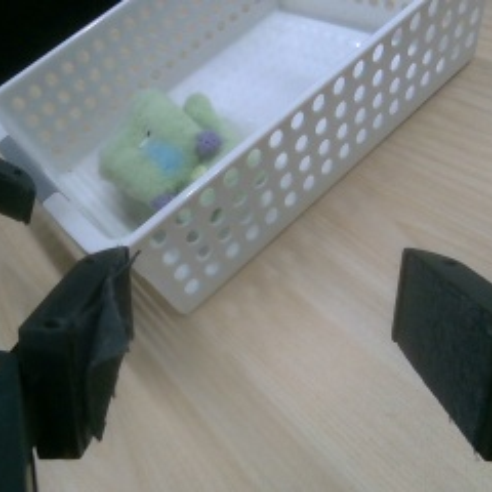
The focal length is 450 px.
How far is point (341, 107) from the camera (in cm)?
23.5
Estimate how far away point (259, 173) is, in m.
0.221
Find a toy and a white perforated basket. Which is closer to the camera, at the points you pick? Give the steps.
Toy: pixel (173, 138), depth ≈ 27.2 cm
White perforated basket: pixel (236, 46), depth ≈ 40.0 cm
Compare the depths: 27.2 < 40.0
Closer: toy
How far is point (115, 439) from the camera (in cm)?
22.9
